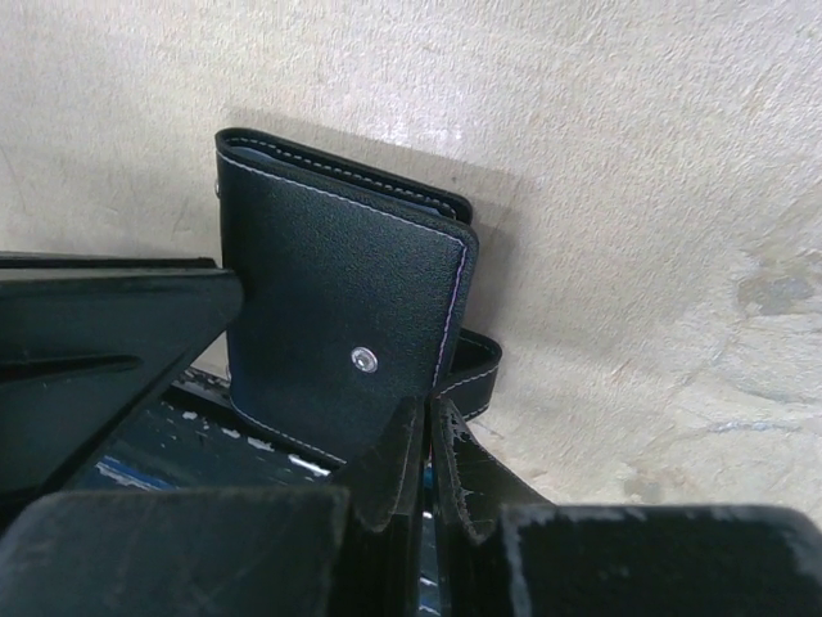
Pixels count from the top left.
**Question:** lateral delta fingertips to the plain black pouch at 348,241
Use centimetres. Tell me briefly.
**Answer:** About 2.1 centimeters to the left, I think.

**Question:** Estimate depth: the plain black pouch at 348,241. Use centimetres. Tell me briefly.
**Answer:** I'd say 14.6 centimeters.

